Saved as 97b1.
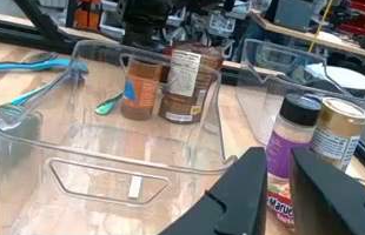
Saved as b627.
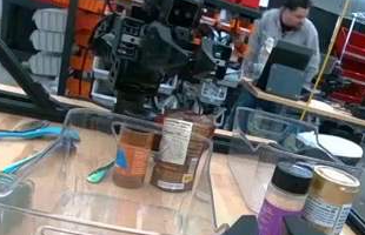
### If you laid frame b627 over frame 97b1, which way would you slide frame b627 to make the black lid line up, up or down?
up

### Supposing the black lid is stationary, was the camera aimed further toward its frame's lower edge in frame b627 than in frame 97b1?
no

